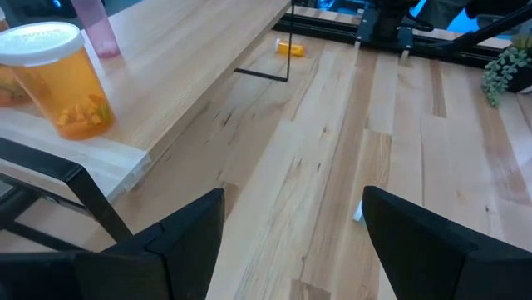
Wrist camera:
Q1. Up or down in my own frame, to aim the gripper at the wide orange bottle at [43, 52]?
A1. up

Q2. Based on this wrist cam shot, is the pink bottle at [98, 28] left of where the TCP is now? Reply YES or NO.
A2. YES

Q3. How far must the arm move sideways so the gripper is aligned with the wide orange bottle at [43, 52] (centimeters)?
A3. 13.2 cm left

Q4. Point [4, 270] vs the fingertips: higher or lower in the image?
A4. lower

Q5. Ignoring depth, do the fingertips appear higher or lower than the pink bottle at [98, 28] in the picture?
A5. lower

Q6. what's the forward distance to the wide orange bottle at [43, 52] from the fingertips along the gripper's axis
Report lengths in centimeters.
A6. 5.7 cm

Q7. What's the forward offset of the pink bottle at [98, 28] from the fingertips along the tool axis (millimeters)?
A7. 181 mm

